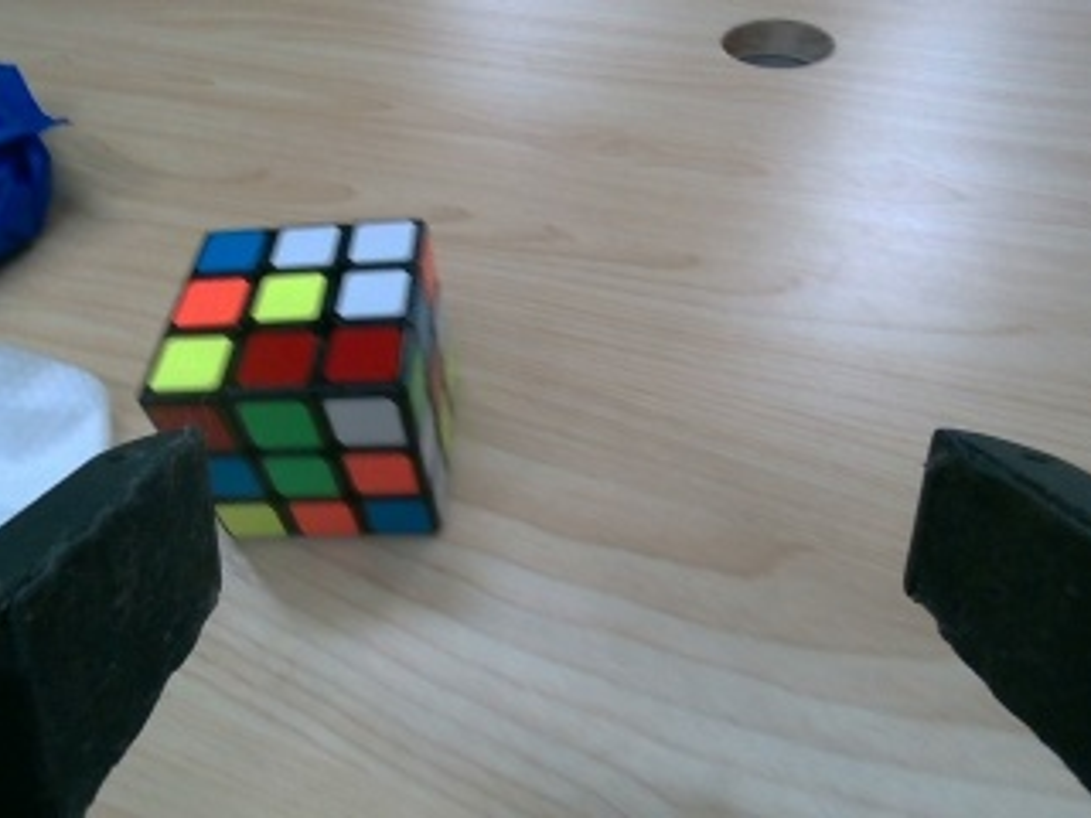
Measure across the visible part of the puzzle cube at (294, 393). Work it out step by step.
Actual span ≈ 7.7 cm
Endpoints: (291, 228), (297, 534)
Apparent span = sqrt((297 - 291)^2 + (534 - 228)^2) = 306 px
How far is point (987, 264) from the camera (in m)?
0.233
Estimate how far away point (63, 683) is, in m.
0.063
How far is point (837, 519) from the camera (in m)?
0.181
